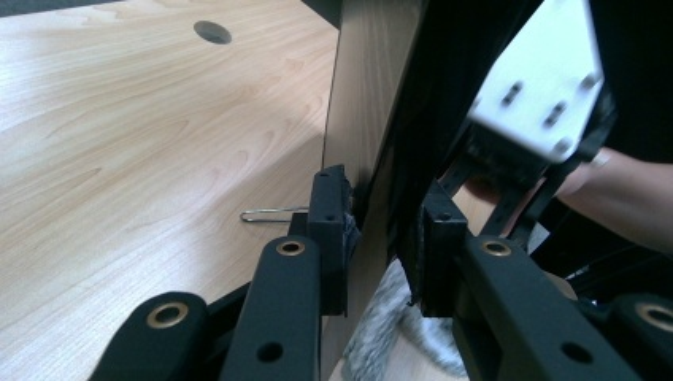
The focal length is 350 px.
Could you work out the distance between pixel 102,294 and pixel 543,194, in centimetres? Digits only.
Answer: 29
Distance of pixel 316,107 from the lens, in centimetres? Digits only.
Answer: 46
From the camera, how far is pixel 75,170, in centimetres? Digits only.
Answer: 27
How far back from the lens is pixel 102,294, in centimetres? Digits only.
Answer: 23
